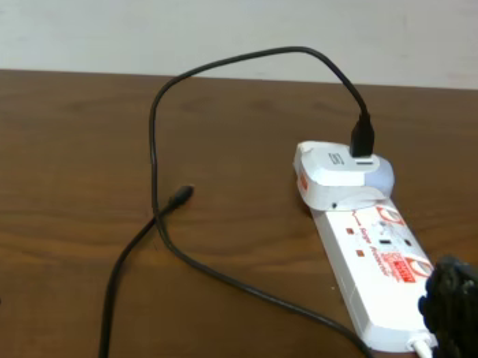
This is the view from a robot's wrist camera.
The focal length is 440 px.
From the hand's current position, the charger at <153, 141> is to the left.
